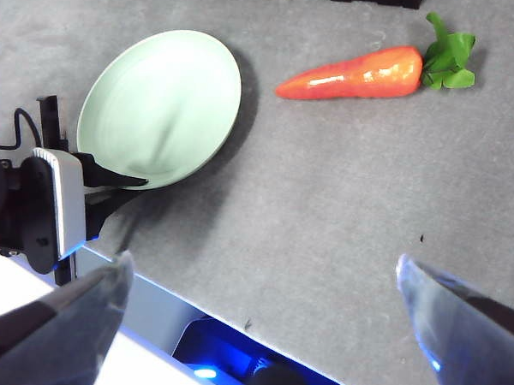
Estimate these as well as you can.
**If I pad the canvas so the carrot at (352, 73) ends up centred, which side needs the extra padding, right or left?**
right

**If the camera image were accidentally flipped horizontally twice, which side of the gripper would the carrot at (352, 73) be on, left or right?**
right

